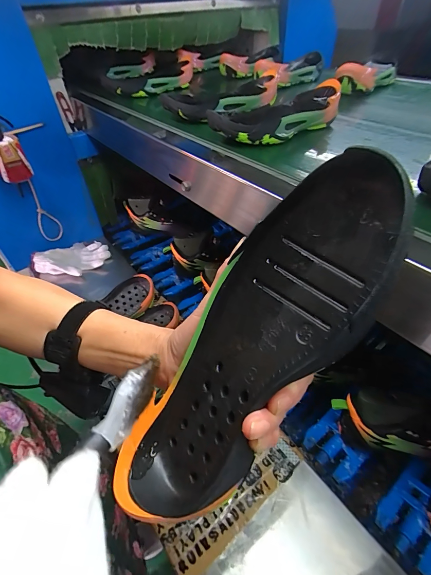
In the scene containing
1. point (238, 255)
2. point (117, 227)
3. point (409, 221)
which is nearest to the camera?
point (409, 221)

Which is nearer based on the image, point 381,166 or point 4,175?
point 381,166

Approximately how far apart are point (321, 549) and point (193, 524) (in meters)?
0.568

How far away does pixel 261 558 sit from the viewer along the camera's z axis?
790 millimetres

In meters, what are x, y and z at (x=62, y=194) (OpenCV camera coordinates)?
(-0.433, -0.264, 0.839)

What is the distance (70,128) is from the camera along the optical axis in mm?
784

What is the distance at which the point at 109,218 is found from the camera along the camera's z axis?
3.280ft

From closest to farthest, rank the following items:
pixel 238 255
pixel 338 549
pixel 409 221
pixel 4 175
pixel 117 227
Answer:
pixel 409 221 < pixel 238 255 < pixel 4 175 < pixel 338 549 < pixel 117 227

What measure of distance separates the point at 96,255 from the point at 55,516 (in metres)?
0.819

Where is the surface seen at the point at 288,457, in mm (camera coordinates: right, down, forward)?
(119, 277, 483)

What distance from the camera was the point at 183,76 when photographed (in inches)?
30.00

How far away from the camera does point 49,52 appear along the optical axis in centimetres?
68.4

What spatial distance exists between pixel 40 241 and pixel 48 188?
5.92 inches

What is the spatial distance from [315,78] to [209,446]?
0.877m

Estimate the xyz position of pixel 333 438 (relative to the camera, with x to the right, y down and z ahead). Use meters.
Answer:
(0.208, 0.267, 0.525)

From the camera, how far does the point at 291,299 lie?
0.193m

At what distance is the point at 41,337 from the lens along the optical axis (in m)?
0.280

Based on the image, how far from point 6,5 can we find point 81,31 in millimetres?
148

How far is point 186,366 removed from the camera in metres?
0.227

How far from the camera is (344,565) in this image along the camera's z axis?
0.723 m

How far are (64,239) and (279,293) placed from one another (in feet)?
2.822

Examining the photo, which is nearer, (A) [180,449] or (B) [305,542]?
(A) [180,449]
